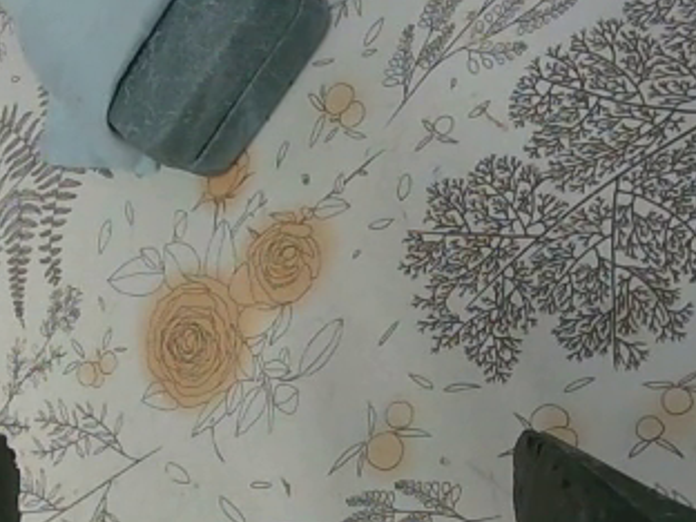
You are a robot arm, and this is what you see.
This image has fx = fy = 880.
From the viewpoint of this photo, pixel (195, 496) is 271 millimetres away.
distance from pixel (438, 382) to pixel (36, 331) is roughly 163 millimetres
In camera coordinates, pixel (578, 45) has a depth of 239 millimetres.
Comparing how far pixel (139, 266) and pixel (438, 382) are from the camera, the nearer is pixel (438, 382).
Relative to the camera, pixel (45, 447) sits at a depth of 307 millimetres.
The actual distance between pixel (195, 496) and pixel (685, 204) is close to 165 millimetres.
